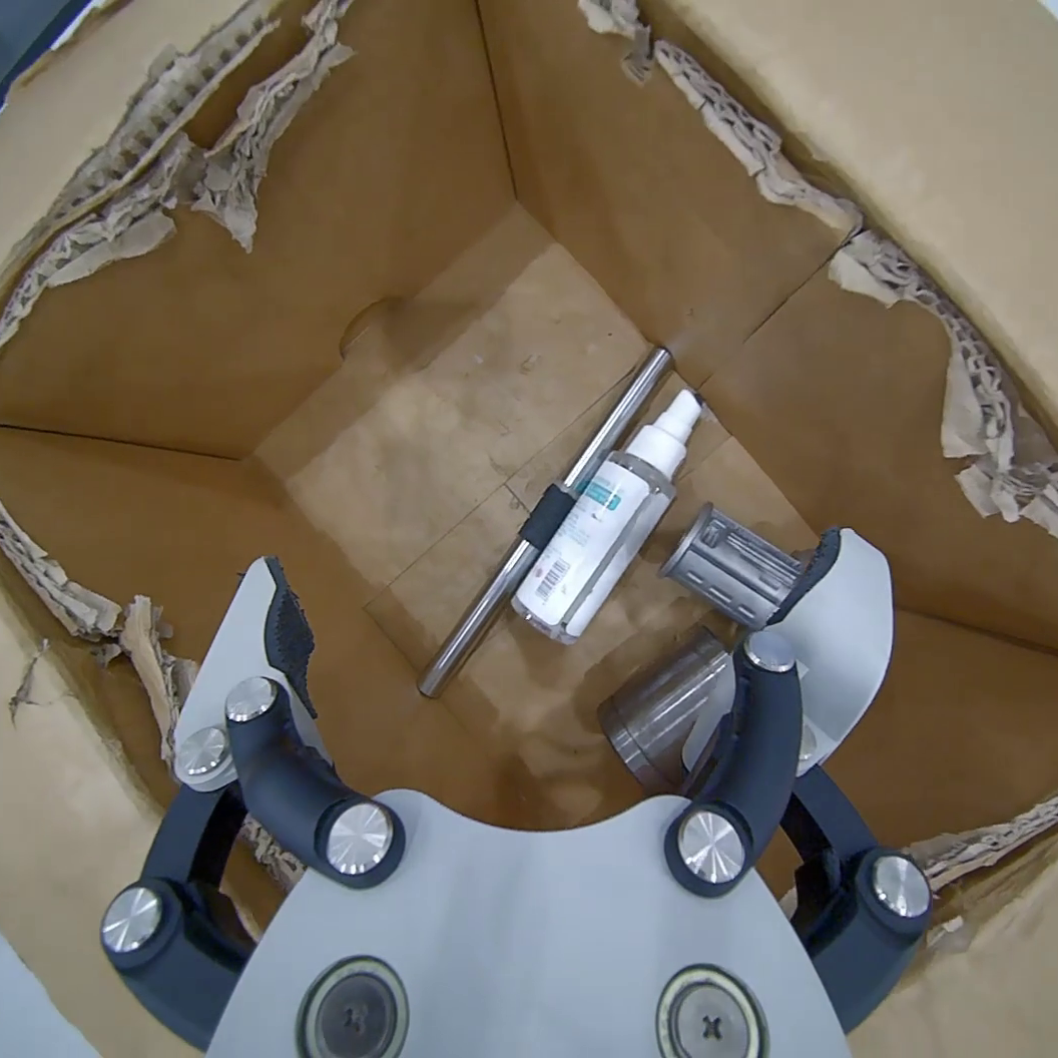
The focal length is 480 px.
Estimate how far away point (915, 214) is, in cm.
10.4
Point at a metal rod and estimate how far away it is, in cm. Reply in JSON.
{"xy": [550, 515], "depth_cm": 25.3}
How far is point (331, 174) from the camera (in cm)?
17.1
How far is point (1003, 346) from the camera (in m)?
0.102
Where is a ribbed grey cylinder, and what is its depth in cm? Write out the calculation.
Position in the image: (731, 565)
Opposite edges: (712, 603), (756, 534)
Size in pixels = sqrt((756 - 712)**2 + (603 - 534)**2) = 82 px
Physical size ~ 3.8 cm
Distance = focal length * physical size / size in pixels = 480 * 3.8 / 82 = 22.2 cm
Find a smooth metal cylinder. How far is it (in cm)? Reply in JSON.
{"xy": [655, 717], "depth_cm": 22.1}
